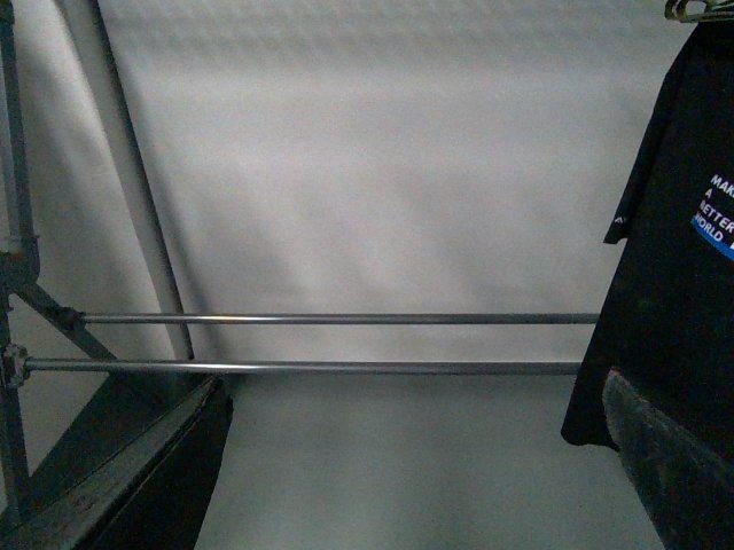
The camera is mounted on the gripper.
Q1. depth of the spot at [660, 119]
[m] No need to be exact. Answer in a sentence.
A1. From the viewpoint of this photo, the spot at [660, 119] is 0.63m away.

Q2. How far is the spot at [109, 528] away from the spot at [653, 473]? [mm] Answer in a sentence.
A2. The spot at [109, 528] and the spot at [653, 473] sit about 89mm from each other.

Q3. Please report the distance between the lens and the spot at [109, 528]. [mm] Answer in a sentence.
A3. The distance from the camera to the spot at [109, 528] is 62mm.

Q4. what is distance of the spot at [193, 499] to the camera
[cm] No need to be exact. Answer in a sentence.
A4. The z-distance from the camera to the spot at [193, 499] is 8cm.

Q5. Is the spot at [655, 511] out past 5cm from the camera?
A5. Yes.

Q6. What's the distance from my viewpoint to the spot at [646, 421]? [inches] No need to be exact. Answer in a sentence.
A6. The spot at [646, 421] sits 3in from the camera.

